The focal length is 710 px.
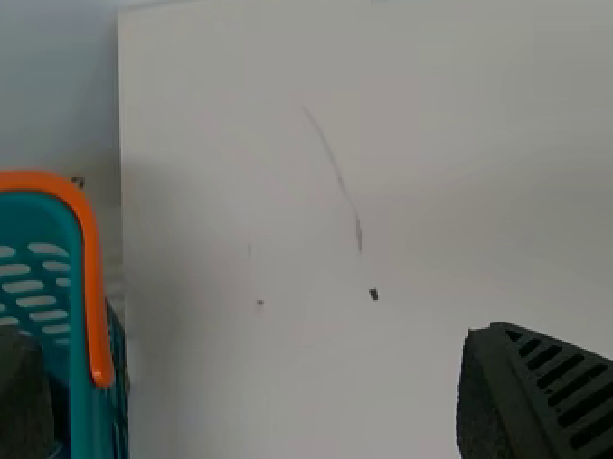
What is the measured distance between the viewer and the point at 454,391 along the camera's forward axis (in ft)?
1.08

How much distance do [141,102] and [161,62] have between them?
3.1 cm

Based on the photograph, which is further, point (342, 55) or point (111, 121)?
point (111, 121)

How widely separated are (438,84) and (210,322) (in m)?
0.19

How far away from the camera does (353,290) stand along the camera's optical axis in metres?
0.36

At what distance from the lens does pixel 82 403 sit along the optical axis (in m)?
0.28

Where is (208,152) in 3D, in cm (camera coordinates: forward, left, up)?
(40.6, 5.6, 4.3)

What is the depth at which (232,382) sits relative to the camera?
0.34m

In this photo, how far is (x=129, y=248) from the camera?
1.252ft

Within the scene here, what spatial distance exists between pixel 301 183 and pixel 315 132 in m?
0.03

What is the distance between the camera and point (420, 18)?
1.438 ft

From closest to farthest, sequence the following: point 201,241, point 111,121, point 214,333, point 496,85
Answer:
1. point 214,333
2. point 201,241
3. point 496,85
4. point 111,121

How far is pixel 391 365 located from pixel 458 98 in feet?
0.54

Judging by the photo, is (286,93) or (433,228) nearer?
(433,228)

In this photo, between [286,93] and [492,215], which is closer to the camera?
[492,215]

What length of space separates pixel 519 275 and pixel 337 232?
0.314 ft

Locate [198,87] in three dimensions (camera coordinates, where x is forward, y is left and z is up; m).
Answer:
(0.429, 0.065, 0.084)

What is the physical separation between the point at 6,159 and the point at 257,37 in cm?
25.4

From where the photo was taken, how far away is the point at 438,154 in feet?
1.29

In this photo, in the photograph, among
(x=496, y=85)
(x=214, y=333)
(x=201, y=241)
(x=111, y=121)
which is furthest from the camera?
(x=111, y=121)

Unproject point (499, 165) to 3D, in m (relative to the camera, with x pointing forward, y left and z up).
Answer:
(0.385, -0.104, 0.034)

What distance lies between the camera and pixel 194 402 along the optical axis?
1.108ft

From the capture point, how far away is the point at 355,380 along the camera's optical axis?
1.101 ft
